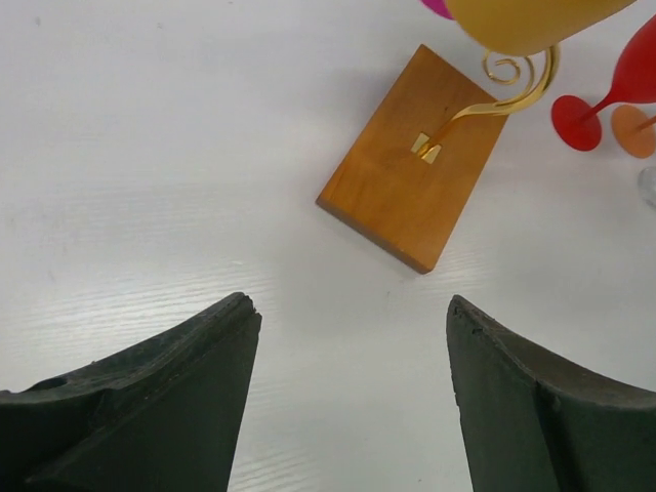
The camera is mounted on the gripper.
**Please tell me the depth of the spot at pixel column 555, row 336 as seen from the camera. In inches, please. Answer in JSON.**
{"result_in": 16.9}

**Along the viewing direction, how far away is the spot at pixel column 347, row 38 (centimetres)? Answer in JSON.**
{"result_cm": 45.8}

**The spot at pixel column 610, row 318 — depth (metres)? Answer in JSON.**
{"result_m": 0.453}

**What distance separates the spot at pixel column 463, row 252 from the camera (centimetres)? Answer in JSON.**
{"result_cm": 42.7}

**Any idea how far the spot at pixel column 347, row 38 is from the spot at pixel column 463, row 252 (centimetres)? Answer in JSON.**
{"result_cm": 24.9}

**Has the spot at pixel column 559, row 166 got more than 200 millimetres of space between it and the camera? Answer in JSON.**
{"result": true}

